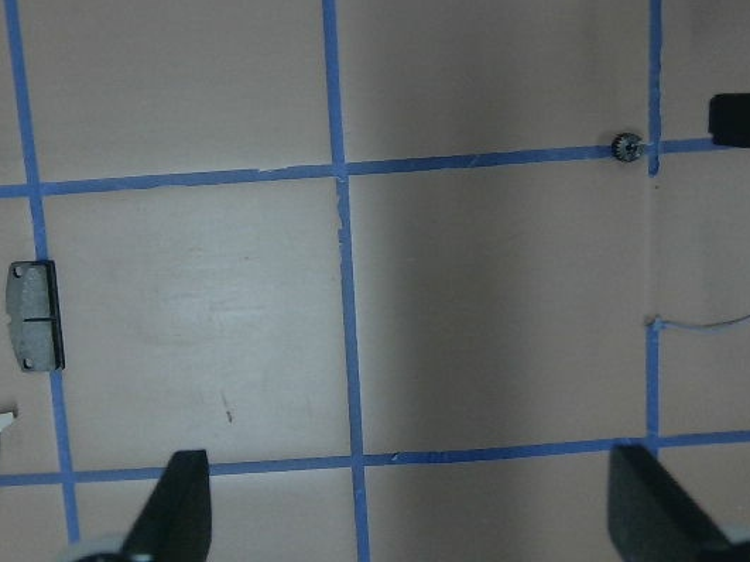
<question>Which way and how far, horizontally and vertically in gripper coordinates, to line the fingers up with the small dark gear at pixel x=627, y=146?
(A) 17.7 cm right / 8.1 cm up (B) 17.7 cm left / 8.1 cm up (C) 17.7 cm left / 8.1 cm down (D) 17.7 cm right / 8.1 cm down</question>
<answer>(A)</answer>
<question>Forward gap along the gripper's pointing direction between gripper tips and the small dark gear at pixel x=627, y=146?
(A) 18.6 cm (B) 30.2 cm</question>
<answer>(B)</answer>
